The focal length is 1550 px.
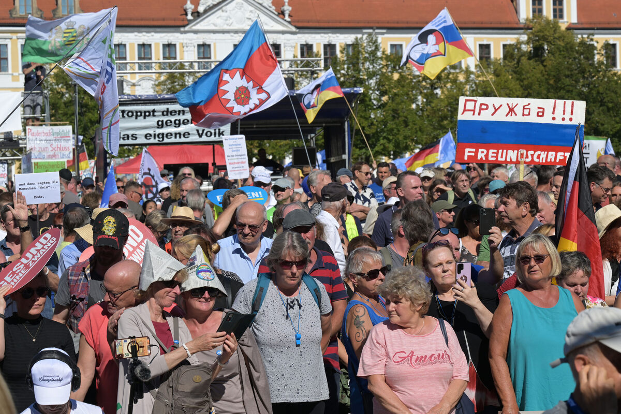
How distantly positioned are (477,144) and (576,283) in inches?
348

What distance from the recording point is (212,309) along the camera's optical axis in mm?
8922

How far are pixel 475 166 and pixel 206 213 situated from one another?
8060 millimetres

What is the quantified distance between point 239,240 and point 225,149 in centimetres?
1310

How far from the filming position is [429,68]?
27.8 m

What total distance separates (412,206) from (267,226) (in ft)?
8.58

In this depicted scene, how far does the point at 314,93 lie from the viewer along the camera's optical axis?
2786 cm

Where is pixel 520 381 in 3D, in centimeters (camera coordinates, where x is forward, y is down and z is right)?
(841, 95, 114)

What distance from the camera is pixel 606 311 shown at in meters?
4.49

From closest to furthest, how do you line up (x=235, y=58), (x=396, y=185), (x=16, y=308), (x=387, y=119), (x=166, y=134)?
(x=16, y=308)
(x=396, y=185)
(x=235, y=58)
(x=166, y=134)
(x=387, y=119)

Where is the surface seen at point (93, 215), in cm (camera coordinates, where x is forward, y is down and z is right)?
(1371, 8, -192)

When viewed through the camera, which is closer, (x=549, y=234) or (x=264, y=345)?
(x=264, y=345)

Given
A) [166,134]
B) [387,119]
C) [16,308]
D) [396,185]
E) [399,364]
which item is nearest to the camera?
[399,364]

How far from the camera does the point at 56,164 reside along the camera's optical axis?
103 feet

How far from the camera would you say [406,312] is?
8.23 meters

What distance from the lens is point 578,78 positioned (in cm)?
8000

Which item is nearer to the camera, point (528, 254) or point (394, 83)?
point (528, 254)

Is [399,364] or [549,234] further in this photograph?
[549,234]

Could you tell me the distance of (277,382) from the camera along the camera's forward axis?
29.8ft

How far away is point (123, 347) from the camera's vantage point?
748 centimetres

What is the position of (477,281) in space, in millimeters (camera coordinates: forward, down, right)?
(10633, 510, 1146)

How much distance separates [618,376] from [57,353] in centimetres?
319

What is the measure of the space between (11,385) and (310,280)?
1.95m
